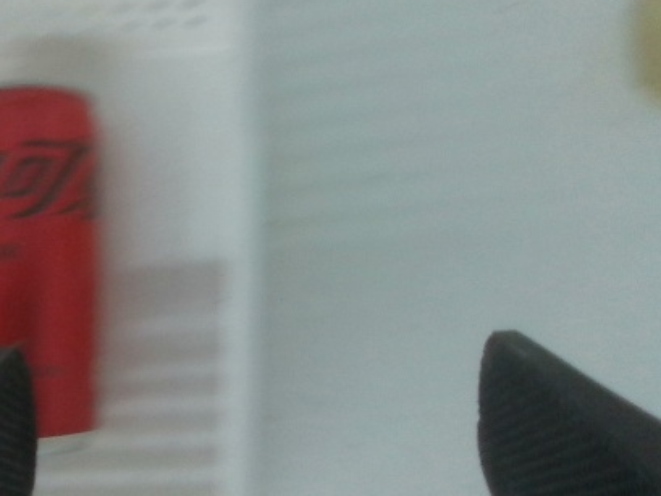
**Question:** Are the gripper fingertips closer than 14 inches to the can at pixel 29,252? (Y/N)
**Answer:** Y

